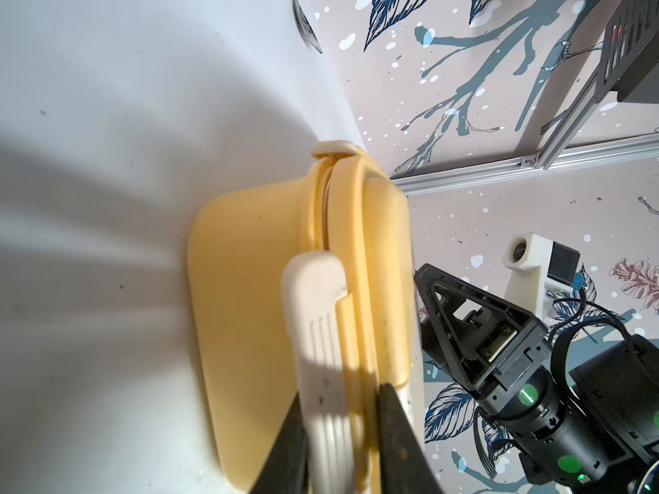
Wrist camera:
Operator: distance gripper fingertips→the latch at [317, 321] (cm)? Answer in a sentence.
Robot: The distance separating the latch at [317, 321] from the fingertips is 4.3 cm.
